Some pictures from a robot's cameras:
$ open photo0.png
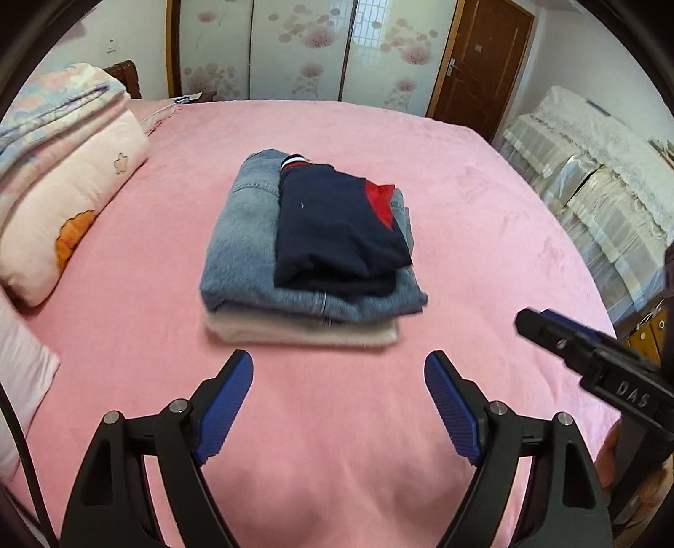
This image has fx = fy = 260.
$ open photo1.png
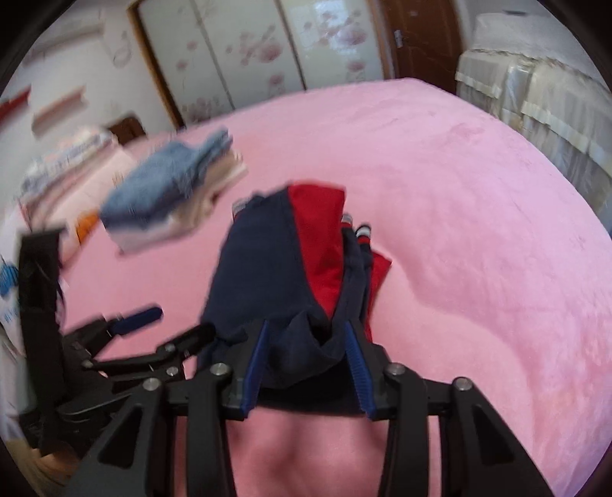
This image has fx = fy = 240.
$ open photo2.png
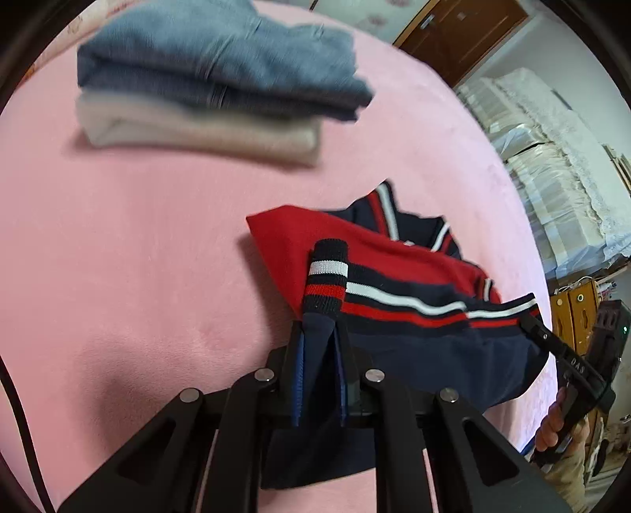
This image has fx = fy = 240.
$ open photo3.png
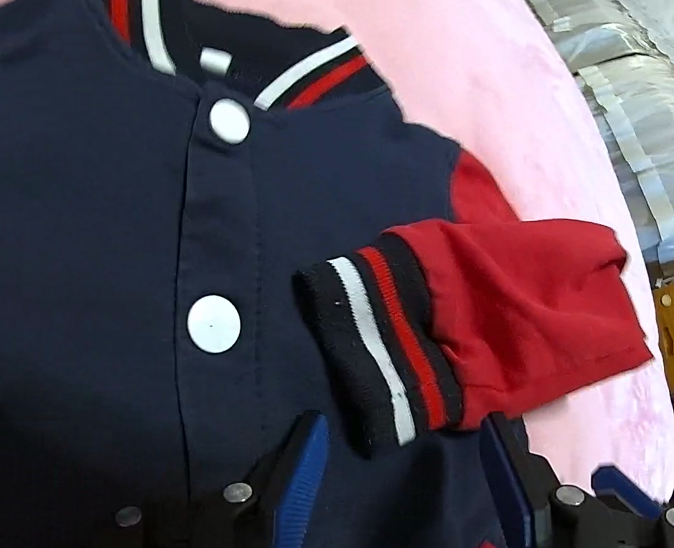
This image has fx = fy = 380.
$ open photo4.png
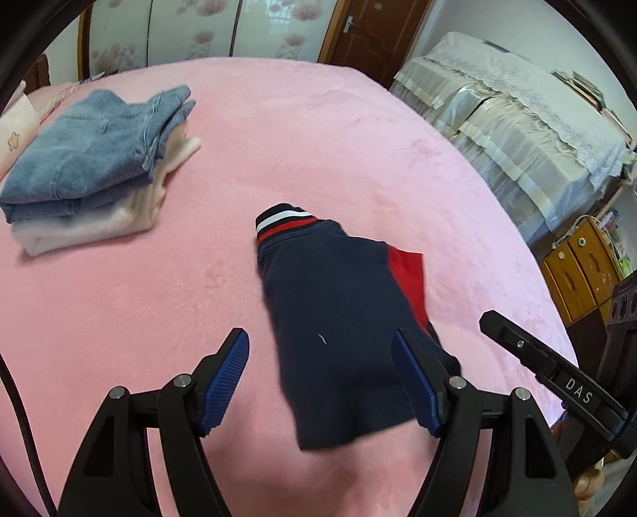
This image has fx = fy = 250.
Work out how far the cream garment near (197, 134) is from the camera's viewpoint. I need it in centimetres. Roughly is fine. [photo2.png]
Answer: I'd say 17 cm.
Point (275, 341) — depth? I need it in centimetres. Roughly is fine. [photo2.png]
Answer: The depth is 16 cm.
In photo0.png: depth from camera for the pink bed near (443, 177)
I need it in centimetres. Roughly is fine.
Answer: Around 70 cm.
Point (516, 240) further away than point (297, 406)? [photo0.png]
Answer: Yep
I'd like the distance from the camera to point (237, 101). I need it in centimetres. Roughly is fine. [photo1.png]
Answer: It's about 176 cm away.
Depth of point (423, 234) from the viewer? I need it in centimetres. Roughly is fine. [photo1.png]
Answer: About 24 cm from the camera.
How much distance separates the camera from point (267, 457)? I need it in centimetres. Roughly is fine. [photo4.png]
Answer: Point (267, 457) sits about 15 cm away.
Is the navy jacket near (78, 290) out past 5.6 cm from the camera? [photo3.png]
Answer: Yep
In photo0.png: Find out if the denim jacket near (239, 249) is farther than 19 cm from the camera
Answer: Yep
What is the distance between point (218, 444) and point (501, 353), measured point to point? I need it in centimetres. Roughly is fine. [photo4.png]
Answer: 37 cm or so.
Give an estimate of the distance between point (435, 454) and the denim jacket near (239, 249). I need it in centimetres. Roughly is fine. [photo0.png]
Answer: That's roughly 35 cm.
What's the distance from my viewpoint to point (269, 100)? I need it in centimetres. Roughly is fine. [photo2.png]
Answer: It's roughly 16 cm from the lens.
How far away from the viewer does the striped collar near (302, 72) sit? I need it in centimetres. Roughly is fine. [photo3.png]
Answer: About 16 cm.
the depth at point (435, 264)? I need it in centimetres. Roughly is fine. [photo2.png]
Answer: Somewhere near 22 cm.
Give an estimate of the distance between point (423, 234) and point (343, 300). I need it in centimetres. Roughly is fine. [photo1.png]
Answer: Roughly 15 cm.
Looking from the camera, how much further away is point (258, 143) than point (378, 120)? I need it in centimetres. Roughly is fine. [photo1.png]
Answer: 9 cm behind.
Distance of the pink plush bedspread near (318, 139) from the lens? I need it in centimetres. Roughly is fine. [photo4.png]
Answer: Estimated at 43 cm.
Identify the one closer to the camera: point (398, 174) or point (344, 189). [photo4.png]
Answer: Point (344, 189) is in front.
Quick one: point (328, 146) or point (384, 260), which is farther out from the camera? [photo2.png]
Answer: Point (328, 146) is further away.
